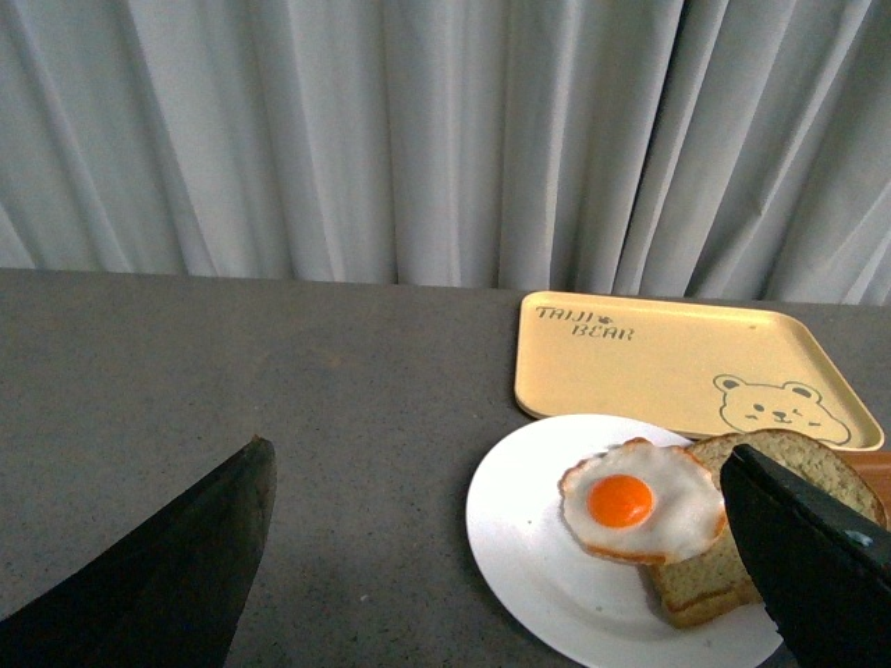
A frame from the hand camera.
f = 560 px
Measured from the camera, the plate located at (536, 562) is 356 mm away.
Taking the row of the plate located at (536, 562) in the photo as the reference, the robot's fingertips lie above it.
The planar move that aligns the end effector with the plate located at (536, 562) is 50 mm to the right and 232 mm down.
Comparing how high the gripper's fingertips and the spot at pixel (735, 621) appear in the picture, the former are higher.
